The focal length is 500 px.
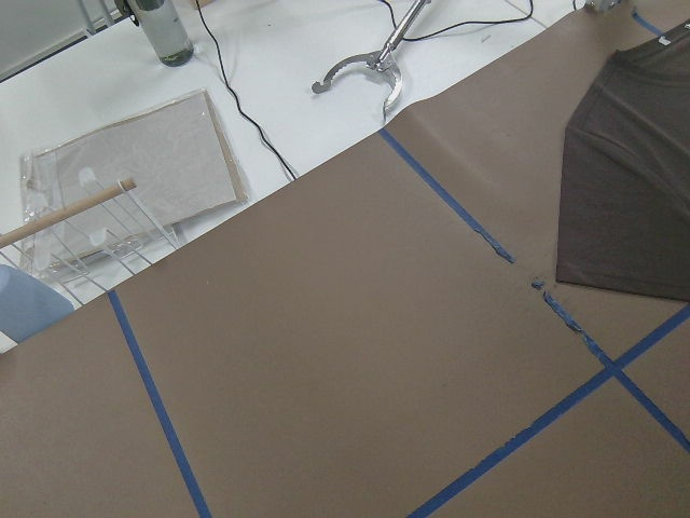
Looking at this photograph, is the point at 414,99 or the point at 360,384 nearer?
the point at 360,384

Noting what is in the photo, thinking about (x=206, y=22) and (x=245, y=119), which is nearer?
(x=245, y=119)

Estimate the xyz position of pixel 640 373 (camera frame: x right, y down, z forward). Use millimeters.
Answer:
(284, 108, 482)

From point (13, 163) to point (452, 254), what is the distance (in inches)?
31.43

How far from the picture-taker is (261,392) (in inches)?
20.71

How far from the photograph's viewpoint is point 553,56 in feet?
2.27

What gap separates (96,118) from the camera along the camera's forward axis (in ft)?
3.01

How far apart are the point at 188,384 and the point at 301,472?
0.513 ft

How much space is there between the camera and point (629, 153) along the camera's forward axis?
602 millimetres

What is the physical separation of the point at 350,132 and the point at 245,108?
0.20m

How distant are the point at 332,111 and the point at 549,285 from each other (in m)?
0.48

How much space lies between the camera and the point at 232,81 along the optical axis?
0.92 m

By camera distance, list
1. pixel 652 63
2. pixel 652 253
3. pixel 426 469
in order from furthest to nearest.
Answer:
pixel 652 63
pixel 652 253
pixel 426 469

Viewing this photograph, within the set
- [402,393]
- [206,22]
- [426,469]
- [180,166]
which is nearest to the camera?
[426,469]

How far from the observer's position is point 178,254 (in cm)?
62.5

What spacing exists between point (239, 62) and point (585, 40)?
588mm

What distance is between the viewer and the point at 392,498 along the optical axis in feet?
1.51

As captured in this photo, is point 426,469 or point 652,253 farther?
point 652,253

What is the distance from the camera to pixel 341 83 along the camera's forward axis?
875 millimetres

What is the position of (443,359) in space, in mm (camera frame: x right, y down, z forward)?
(101, 100, 515)

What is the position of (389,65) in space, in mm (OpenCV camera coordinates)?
(75, -335, 855)

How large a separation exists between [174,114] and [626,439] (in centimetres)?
82.0

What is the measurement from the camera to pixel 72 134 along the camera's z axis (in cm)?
90.6
